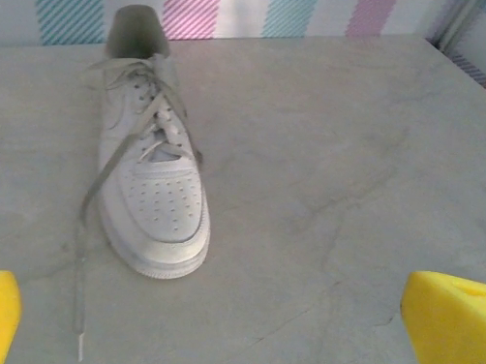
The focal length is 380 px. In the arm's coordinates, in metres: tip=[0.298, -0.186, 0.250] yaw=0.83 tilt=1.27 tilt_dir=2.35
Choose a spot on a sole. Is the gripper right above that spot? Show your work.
Sole: pixel (143, 266)
Spot straight below the gripper: below the picture
Offset right in the picture ≈ -0.018 m
Offset up in the picture ≈ 0.122 m
Picture right, in the arm's axes = (cos(yaw), sin(yaw)) = (cos(0.83), sin(0.83)) = (0.675, 0.738)
Picture up, in the arm's axes = (-sin(yaw), cos(yaw)) = (-0.738, 0.675)
Move = offset right * picture right + offset up * picture up = -0.018 * (0.675, 0.738) + 0.122 * (-0.738, 0.675) = (-0.102, 0.069) m
Target = tip + move = (0.298, -0.186) + (-0.102, 0.069) = (0.196, -0.117) m
Length of the move = sqrt((-0.102)^2 + 0.069^2) = 0.123 m
Lined up (within 0.02 m)? 0.123 >= 0.02, so no
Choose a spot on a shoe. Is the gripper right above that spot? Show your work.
Shoe: pixel (152, 203)
Spot straight below the gripper: below the picture
Offset right in the picture ≈ -0.017 m
Offset up in the picture ≈ 0.158 m
Picture right, in the arm's axes = (cos(yaw), sin(yaw)) = (cos(0.83), sin(0.83)) = (0.675, 0.738)
Picture up, in the arm's axes = (-sin(yaw), cos(yaw)) = (-0.738, 0.675)
Move = offset right * picture right + offset up * picture up = -0.017 * (0.675, 0.738) + 0.158 * (-0.738, 0.675) = (-0.128, 0.094) m
Target = tip + move = (0.298, -0.186) + (-0.128, 0.094) = (0.170, -0.092) m
Length of the move = sqrt((-0.128)^2 + 0.094^2) = 0.159 m
Lined up (within 0.02 m)? 0.159 >= 0.02, so no
